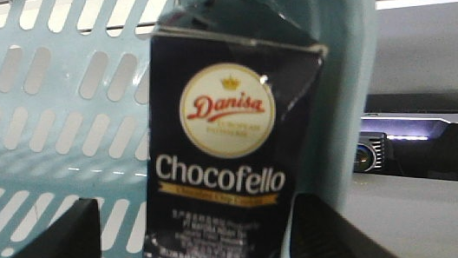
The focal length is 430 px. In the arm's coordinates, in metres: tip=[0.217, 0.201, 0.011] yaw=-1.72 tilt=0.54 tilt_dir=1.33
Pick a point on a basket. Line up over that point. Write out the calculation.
Basket: pixel (36, 16)
Going straight down, the gripper lands at: (196, 228)
Error right in the image ≈ -0.164 m
Error up in the image ≈ 0.042 m
Image right, in the arm's axes = (cos(yaw), sin(yaw)) = (cos(-1.72), sin(-1.72)) = (-0.149, -0.989)
Image up, in the arm's axes = (-sin(yaw), cos(yaw)) = (0.989, -0.149)
Move = error right * image right + error up * image up = -0.164 * (-0.149, -0.989) + 0.042 * (0.989, -0.149) = (0.066, 0.156) m
Target = tip + move = (0.217, 0.201) + (0.066, 0.156) = (0.283, 0.357) m
Length of the move = sqrt(0.066^2 + 0.156^2) = 0.169 m
Lined up already (within 0.02 m)? 0.169 >= 0.02, so no
